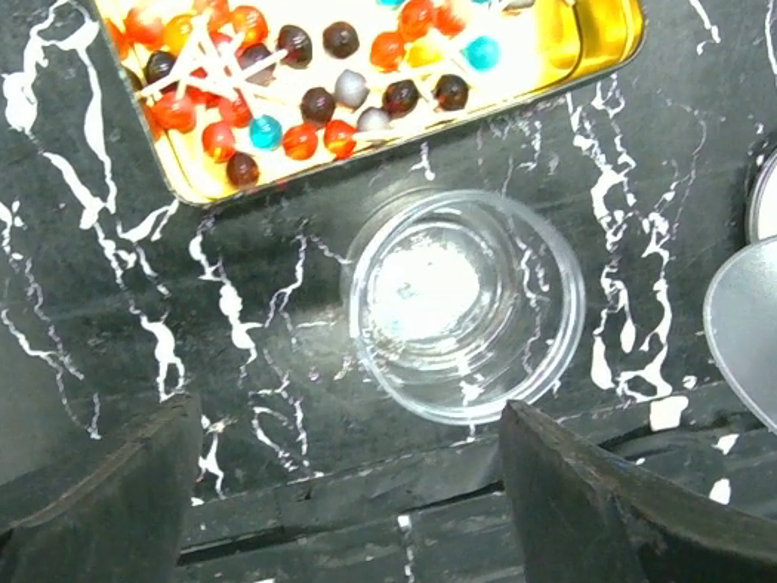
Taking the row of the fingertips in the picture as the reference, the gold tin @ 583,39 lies above it.
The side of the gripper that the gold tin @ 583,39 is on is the right.
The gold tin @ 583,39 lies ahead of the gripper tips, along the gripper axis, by 172 mm.
